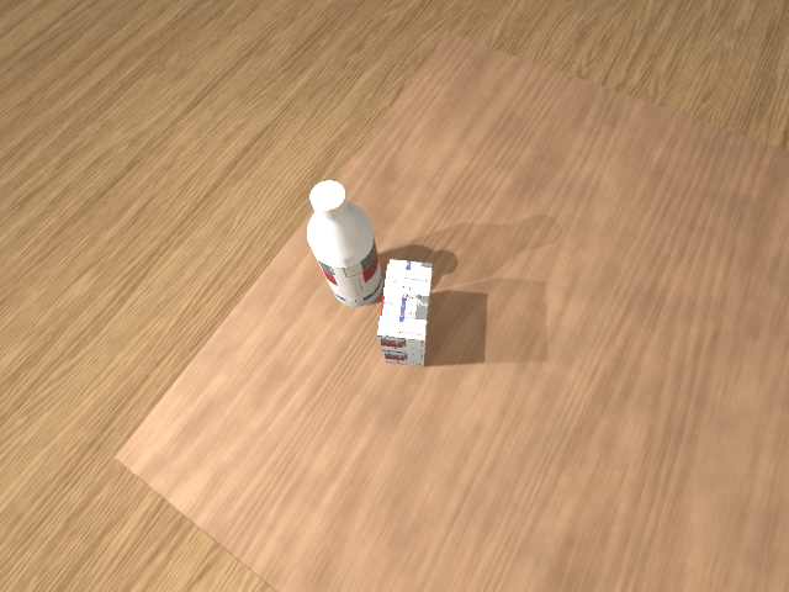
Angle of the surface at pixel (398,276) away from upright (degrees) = 90°
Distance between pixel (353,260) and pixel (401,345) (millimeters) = 94 mm
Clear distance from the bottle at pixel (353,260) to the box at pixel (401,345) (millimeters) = 21 mm
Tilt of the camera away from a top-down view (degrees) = 23°
